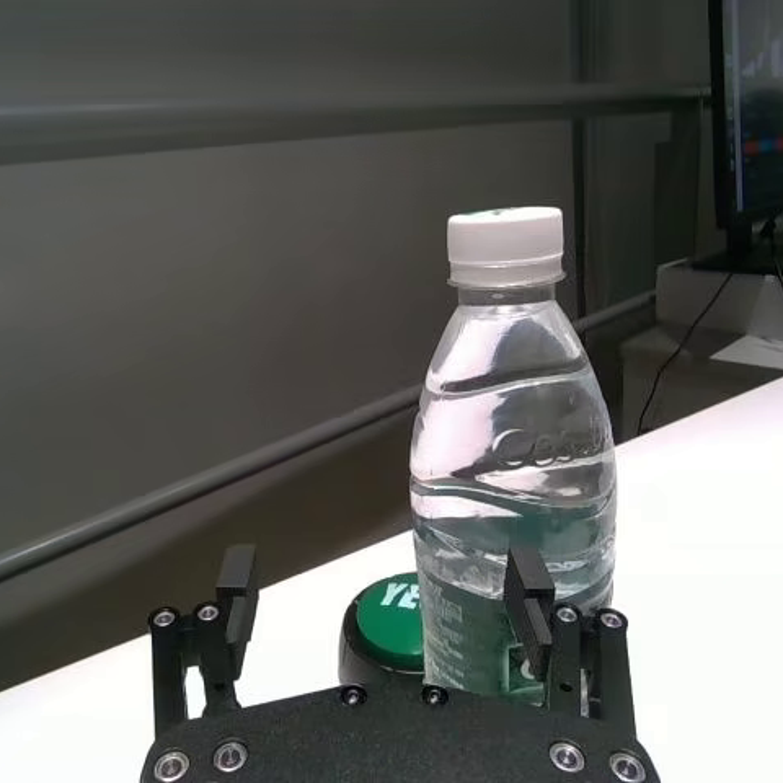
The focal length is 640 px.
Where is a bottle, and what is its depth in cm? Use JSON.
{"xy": [516, 472], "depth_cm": 17.0}
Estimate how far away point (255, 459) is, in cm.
68.1
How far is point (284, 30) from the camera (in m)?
0.80
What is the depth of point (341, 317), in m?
0.94
